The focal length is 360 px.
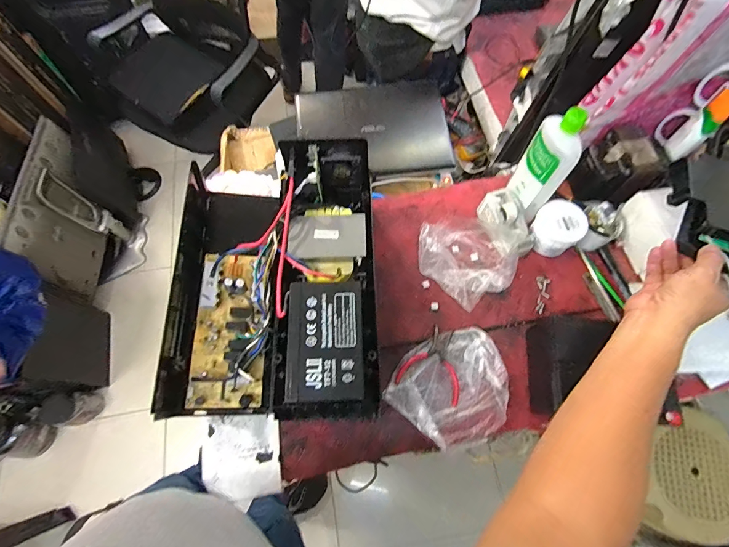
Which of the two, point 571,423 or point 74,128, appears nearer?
point 571,423

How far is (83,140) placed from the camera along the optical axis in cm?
158.9

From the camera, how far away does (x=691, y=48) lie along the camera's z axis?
46.4 centimetres

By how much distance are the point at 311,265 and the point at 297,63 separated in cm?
162.9

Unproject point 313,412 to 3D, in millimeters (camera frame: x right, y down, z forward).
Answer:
(-76, 205, 525)

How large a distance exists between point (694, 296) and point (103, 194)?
1.992 metres

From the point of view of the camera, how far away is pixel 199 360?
52.5cm

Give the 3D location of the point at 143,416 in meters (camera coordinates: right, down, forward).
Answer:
(-0.889, 0.576, 1.432)

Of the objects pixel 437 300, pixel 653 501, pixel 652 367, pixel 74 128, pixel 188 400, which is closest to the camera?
pixel 652 367

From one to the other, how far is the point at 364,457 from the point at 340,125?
0.665 metres

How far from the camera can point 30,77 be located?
52.12 inches

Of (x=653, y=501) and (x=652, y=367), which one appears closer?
(x=652, y=367)

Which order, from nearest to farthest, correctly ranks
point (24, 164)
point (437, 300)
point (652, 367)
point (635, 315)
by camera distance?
point (652, 367), point (635, 315), point (437, 300), point (24, 164)

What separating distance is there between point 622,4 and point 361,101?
480mm

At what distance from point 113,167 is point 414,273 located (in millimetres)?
1701

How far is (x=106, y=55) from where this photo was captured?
156.0 centimetres

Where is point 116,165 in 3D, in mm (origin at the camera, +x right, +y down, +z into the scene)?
(-1157, -504, 1661)

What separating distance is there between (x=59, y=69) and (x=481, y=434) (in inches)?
82.37

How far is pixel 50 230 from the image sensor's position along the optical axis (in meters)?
1.252

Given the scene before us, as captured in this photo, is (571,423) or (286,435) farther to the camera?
(286,435)

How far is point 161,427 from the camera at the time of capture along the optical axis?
145.4cm

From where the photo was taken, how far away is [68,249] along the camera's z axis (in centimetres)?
130.2

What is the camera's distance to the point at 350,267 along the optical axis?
522mm
